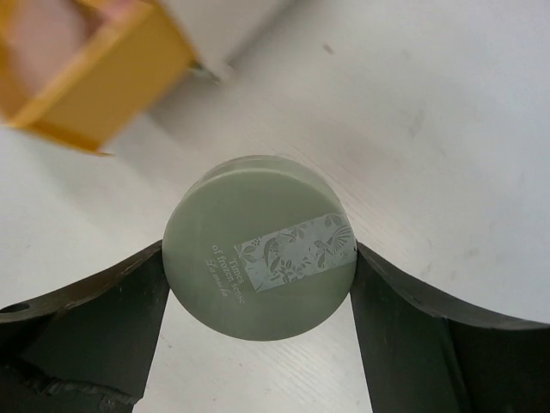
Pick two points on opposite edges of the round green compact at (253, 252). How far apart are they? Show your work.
Real size ≈ 7.3 cm
Edges: (174, 292), (342, 208)
Size in pixels = √((342 - 174)² + (292 - 208)²) = 188 px
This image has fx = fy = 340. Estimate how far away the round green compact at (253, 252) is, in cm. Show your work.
Distance = focal length × real size / size in pixels = 340 × 7.3 / 188 = 13.2 cm
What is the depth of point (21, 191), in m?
0.36
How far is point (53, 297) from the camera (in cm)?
8.4
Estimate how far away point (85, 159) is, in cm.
36.2
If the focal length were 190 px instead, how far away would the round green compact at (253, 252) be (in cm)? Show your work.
Distance = focal length × real size / size in pixels = 190 × 7.3 / 188 = 7.4 cm
